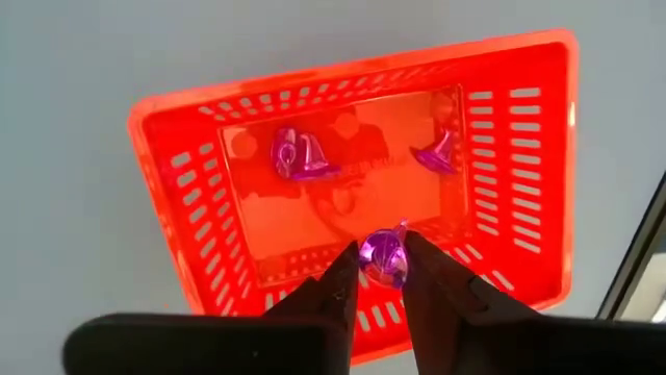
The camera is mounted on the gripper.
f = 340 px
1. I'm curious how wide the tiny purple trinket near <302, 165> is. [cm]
Approx. 2.8 cm.
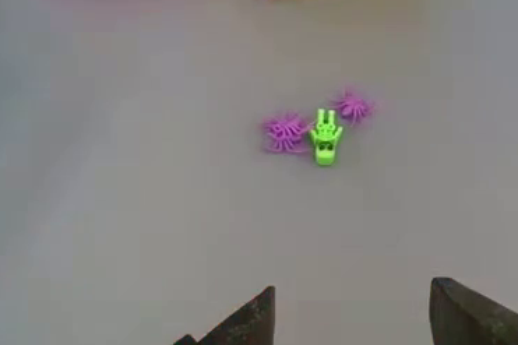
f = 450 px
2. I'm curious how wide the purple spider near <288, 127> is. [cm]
Approx. 2.4 cm.
